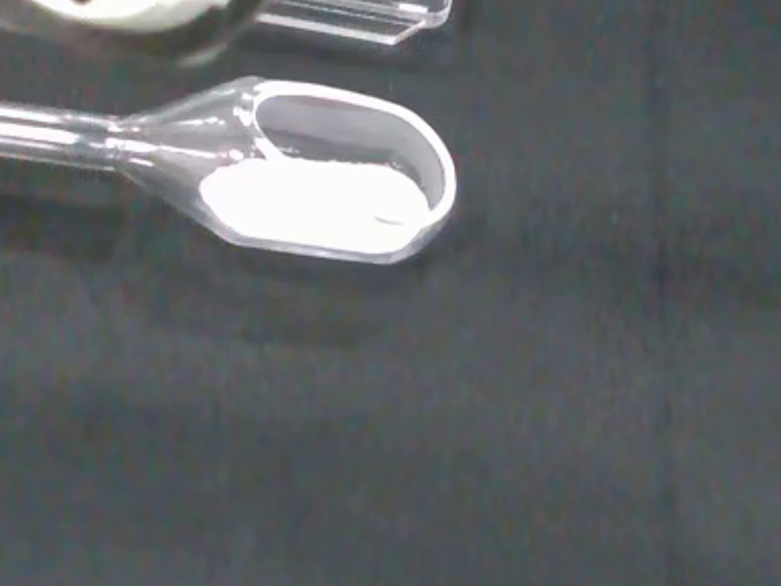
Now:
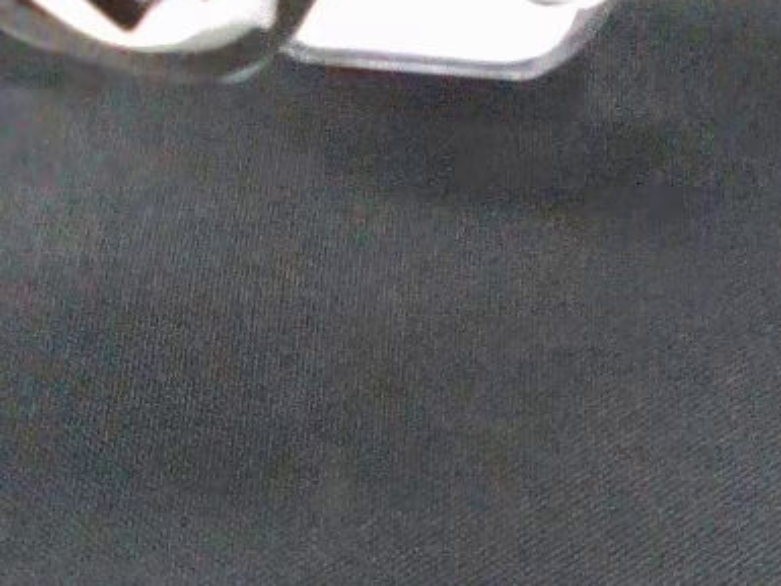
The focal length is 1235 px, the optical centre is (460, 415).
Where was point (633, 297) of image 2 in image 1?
[449, 417]
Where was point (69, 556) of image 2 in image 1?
[68, 575]
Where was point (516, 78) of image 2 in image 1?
[380, 263]
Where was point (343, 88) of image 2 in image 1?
[262, 265]
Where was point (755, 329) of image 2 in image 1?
[527, 442]
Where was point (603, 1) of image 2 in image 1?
[439, 219]
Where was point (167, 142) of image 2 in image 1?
[140, 299]
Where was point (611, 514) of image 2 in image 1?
[424, 559]
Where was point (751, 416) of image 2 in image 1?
[519, 500]
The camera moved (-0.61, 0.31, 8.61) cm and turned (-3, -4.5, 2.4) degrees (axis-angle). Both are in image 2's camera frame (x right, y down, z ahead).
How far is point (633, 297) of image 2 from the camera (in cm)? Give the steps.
Match in image 1: (449, 417)
Lens distortion: small
Corrected for the turn = (449, 417) rotated by (3, 4.5, -2.4) degrees = (545, 351)
Shift in x = 545 - 633 = -88 px
Pixels from centre = 545 - 460 = 85 px
Depth = (focal length * move right - pixels from centre * move ahead) / shift = (1235 * (-0.61) - 85 * 8.61) / (-88) = (-753.35 - 731.85) / (-88) = -1485.2 / (-88) = 16.9 cm
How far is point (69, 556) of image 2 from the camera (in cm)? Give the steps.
Match in image 1: (68, 575)
Lens distortion: small
Corrected for the turn = (68, 575) rotated by (3, 4.5, -2.4) degrees = (180, 521)
Shift in x = 180 - 69 = 111 px
Pixels from centre = 180 - 460 = -280 px
Depth = (focal length * move right - pixels from centre * move ahead) / shift = (1235 * (-0.61) - (-280) * 8.61) / 111 = (-753.35 - (-2410.8)) / 111 = 1657.45 / 111 = 14.9 cm
